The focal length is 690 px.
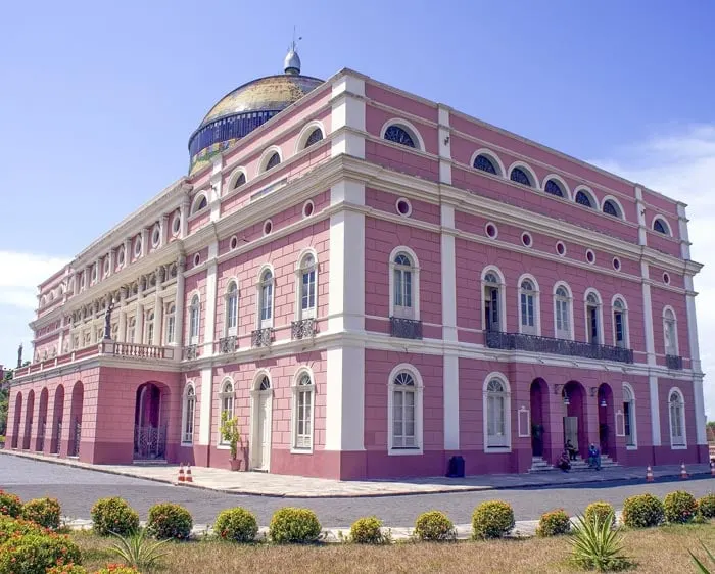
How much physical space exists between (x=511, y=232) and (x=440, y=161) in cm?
422

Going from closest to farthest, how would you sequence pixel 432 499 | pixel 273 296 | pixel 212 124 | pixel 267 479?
pixel 432 499 < pixel 267 479 < pixel 273 296 < pixel 212 124

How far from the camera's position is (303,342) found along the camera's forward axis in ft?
70.4

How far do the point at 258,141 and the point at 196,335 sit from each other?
862cm

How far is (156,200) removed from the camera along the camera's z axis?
1328 inches

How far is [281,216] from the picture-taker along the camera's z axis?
24.0 meters

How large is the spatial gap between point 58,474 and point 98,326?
1799 cm

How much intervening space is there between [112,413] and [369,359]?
1282cm

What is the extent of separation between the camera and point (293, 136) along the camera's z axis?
24156 mm

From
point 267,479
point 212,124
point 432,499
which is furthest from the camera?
point 212,124

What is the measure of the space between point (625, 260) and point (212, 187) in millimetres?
18379

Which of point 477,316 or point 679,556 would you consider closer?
point 679,556

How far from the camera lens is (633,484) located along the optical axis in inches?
795

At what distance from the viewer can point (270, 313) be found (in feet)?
79.0

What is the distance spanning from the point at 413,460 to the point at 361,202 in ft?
26.3

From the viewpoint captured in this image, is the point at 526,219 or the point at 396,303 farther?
the point at 526,219

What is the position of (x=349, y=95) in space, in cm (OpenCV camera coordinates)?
(-24, -596, 2133)

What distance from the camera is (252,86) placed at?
35344 mm

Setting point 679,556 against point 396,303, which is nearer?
point 679,556

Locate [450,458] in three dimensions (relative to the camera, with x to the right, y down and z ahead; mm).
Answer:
(2945, 5390, 21609)

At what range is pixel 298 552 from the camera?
9.11 metres

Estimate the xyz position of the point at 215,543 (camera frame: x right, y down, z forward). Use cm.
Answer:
(-198, 357, 952)

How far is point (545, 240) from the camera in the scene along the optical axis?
27.0 metres
